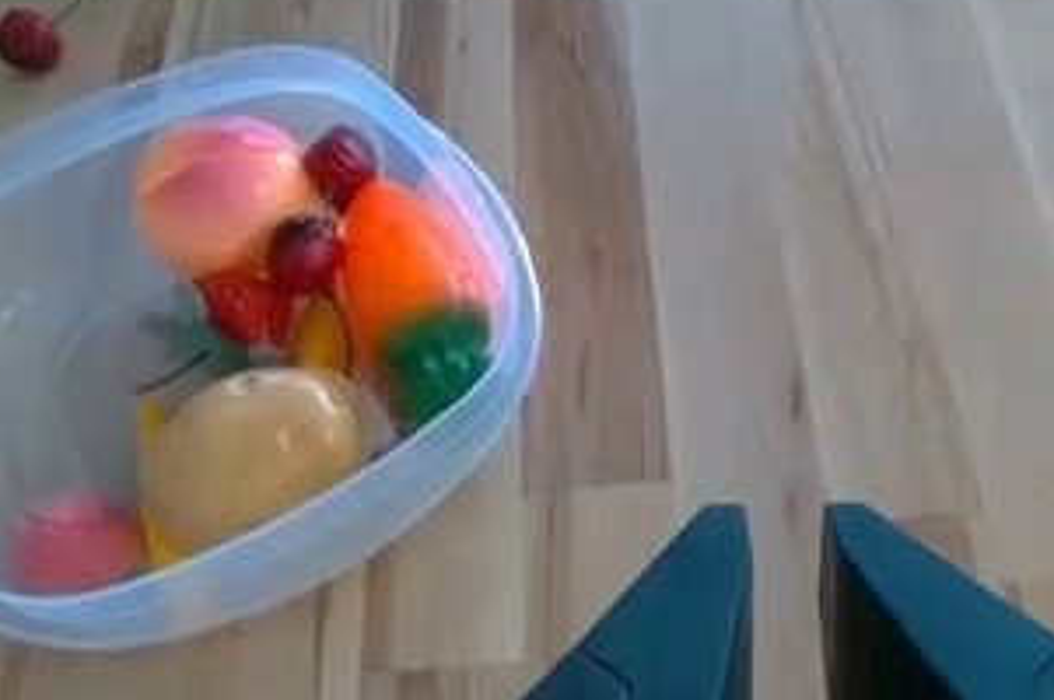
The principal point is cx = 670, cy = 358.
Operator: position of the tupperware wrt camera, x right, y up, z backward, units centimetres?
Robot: [-20.7, 2.2, -34.4]
